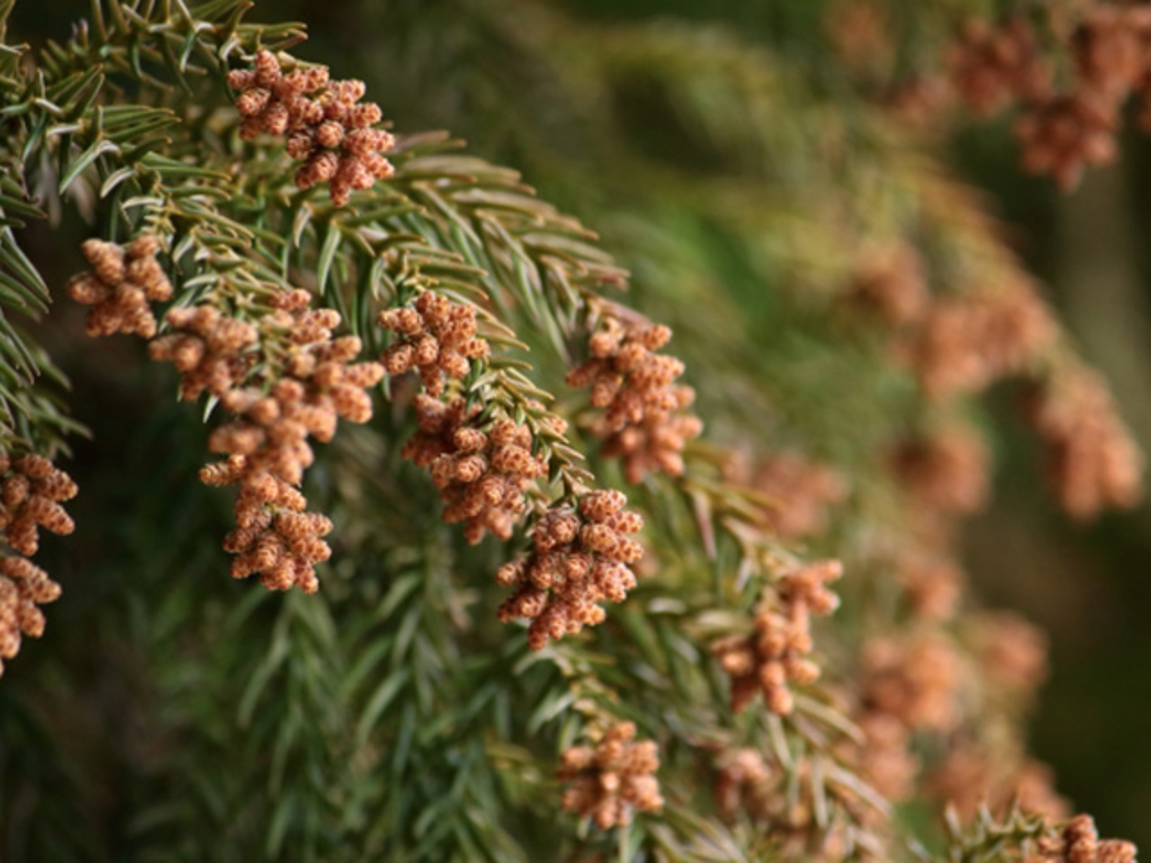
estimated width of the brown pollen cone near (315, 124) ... 15mm
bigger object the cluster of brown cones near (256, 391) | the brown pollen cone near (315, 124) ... the cluster of brown cones
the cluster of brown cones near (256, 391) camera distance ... 202mm
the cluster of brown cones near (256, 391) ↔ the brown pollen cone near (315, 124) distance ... 40mm
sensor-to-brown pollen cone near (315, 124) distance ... 219mm
